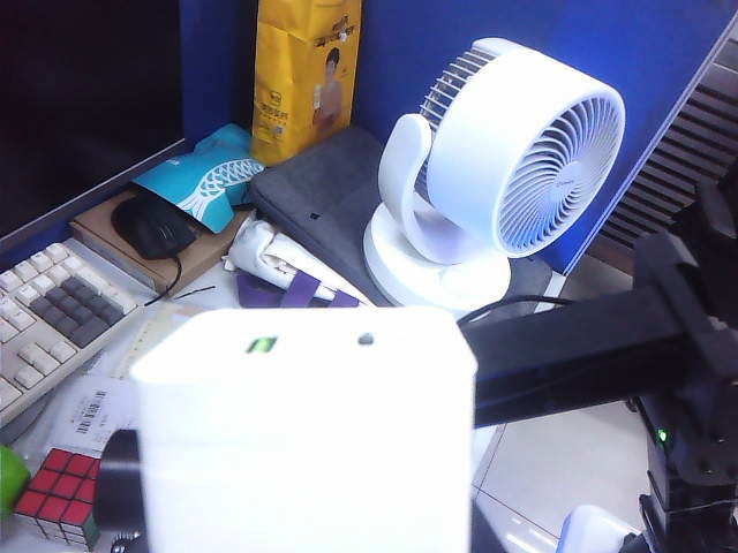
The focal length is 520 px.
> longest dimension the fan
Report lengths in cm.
roughly 32.1 cm
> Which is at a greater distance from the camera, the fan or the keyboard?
the keyboard
